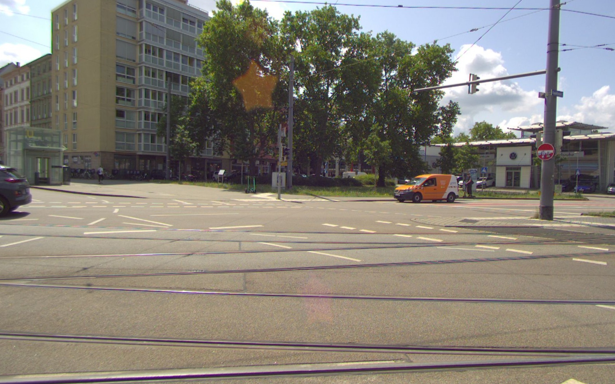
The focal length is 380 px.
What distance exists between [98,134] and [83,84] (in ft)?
24.7

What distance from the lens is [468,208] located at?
710 inches

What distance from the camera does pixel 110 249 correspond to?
7.21 meters

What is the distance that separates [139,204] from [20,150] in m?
18.8

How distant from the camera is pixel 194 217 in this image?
12336 millimetres

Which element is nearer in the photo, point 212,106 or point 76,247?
point 76,247

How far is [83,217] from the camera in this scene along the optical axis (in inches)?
469

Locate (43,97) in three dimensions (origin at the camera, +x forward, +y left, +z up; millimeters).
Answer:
(56275, 39147, 13457)

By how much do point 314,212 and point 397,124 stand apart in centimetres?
3666

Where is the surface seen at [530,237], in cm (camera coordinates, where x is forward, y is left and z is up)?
(974, -557, -109)

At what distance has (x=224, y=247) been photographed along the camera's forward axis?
7.78 meters

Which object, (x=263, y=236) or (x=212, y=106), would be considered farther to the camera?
(x=212, y=106)

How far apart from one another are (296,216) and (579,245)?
7689 mm

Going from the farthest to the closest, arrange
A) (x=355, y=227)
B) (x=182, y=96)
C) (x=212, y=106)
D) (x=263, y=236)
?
(x=182, y=96)
(x=212, y=106)
(x=355, y=227)
(x=263, y=236)

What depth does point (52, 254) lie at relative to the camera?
684 centimetres

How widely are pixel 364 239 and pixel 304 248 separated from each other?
174 cm

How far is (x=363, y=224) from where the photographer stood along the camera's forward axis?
451 inches

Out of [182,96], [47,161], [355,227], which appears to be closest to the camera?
[355,227]

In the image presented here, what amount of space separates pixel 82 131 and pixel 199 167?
16248 mm

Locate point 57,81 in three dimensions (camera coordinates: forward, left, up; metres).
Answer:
(52.48, 34.65, 14.68)

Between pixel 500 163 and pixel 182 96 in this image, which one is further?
pixel 500 163

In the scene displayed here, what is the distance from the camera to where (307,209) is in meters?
16.1

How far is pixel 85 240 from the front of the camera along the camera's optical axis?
8.10 metres
